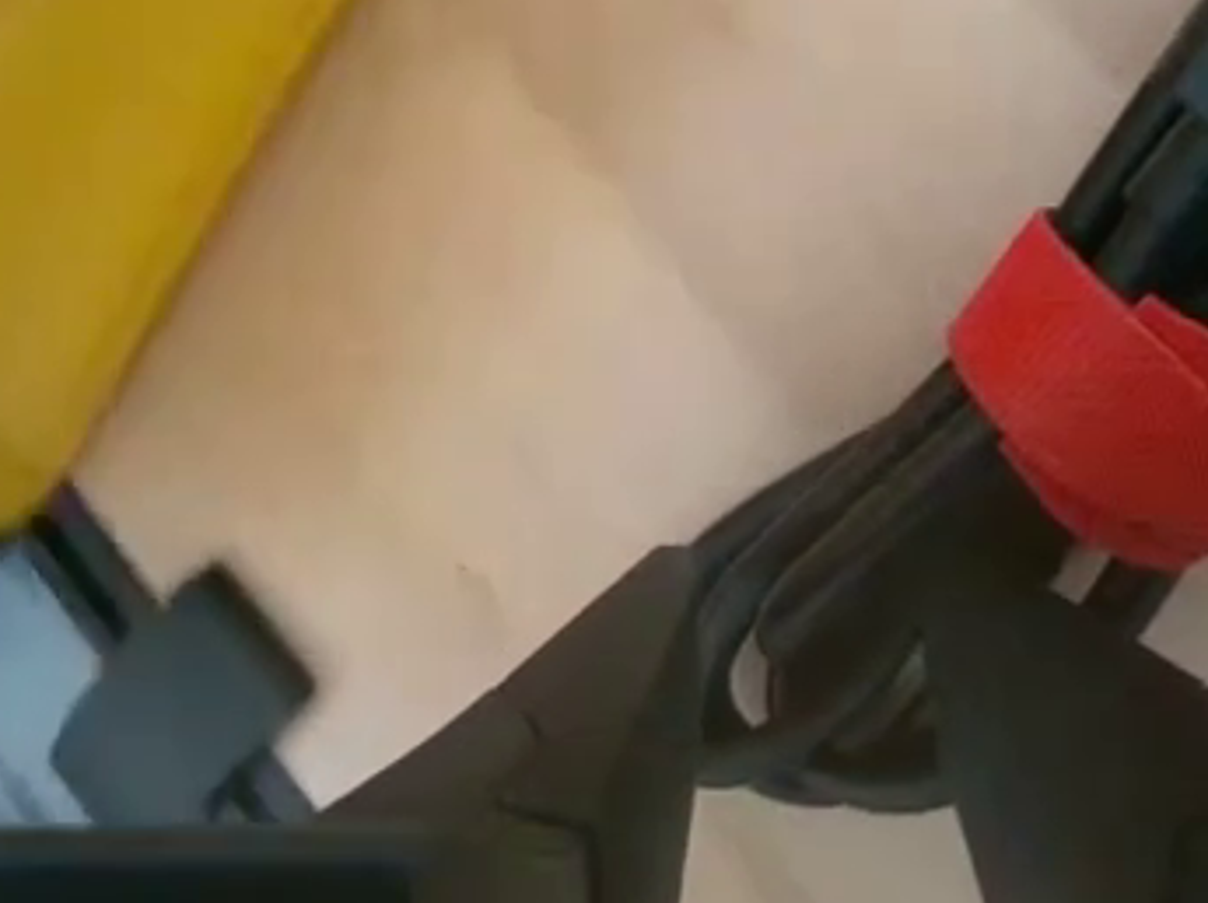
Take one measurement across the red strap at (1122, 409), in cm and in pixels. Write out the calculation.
Physical size ≈ 1.8 cm
Opposite edges: (1052, 517), (1182, 318)
Apparent size = sqrt((1182 - 1052)^2 + (517 - 318)^2) = 238 px
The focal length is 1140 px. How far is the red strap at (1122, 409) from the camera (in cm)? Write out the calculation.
Distance = focal length * physical size / apparent size = 1140 * 1.8 / 238 = 8.6 cm
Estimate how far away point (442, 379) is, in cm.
14.2
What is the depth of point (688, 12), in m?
0.119
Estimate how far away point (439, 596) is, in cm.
15.1
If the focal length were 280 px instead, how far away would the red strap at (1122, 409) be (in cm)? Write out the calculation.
Distance = focal length * physical size / apparent size = 280 * 1.8 / 238 = 2.1 cm
